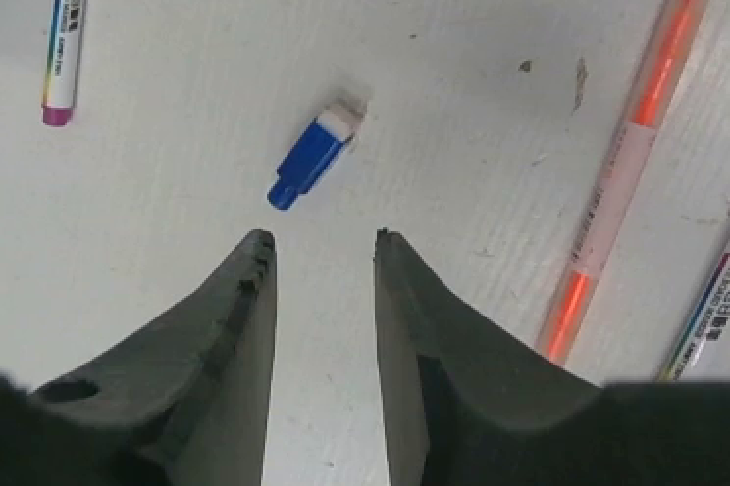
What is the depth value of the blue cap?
24.3 centimeters

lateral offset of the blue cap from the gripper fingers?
Left: 0.6 centimeters

